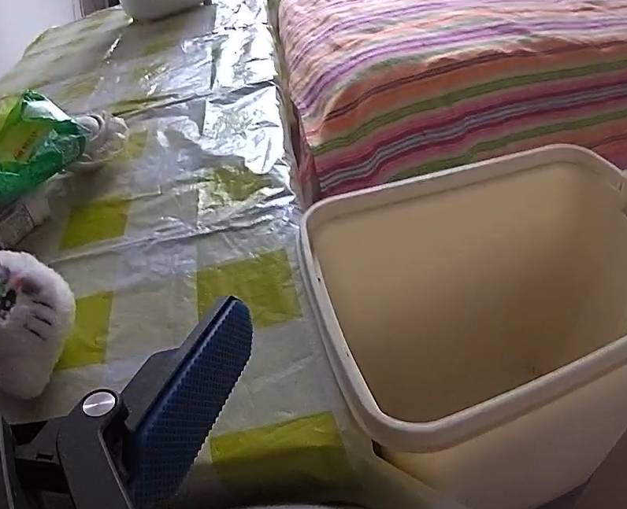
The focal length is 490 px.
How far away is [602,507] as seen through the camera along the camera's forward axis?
1.582 ft

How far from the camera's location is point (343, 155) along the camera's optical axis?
0.450 metres

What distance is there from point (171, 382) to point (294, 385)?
129mm

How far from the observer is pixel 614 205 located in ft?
0.917

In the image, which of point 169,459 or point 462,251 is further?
point 462,251

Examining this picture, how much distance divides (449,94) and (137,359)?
1.257 feet

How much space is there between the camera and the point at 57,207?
0.367 metres

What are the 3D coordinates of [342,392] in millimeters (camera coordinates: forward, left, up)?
(207, -10, -60)

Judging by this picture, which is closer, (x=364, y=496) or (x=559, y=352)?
(x=364, y=496)

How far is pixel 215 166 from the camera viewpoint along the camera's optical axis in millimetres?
372

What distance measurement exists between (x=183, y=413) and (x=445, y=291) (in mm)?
277

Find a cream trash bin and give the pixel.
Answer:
(503,283)

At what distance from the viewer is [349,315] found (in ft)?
1.073

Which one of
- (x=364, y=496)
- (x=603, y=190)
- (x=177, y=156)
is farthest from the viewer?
(x=177, y=156)

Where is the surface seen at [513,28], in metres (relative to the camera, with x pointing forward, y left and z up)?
(0.499, -0.234, 0.271)

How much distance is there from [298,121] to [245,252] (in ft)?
0.866

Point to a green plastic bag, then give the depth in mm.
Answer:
(27,142), 349 mm

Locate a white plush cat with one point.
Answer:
(15, 322)

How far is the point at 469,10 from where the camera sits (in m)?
0.564

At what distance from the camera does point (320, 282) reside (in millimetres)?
248
